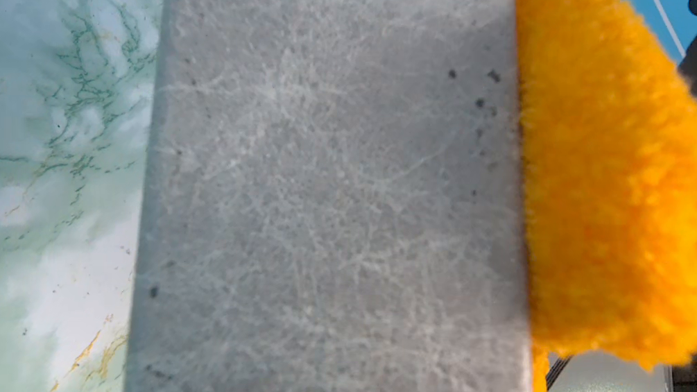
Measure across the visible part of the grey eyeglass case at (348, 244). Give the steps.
Physical size ≈ 6.1 cm
Endpoints: (139, 244), (523, 244)
Size in the image = 523 - 139 = 384 px
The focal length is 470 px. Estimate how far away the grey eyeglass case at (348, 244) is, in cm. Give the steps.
Distance = focal length * physical size / size in the image = 470 * 6.1 / 384 = 7.5 cm
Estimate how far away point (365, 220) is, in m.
0.076
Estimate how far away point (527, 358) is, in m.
0.072
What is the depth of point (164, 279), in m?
0.072
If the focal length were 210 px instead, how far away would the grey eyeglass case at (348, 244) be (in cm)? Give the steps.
Distance = focal length * physical size / size in the image = 210 * 6.1 / 384 = 3.3 cm
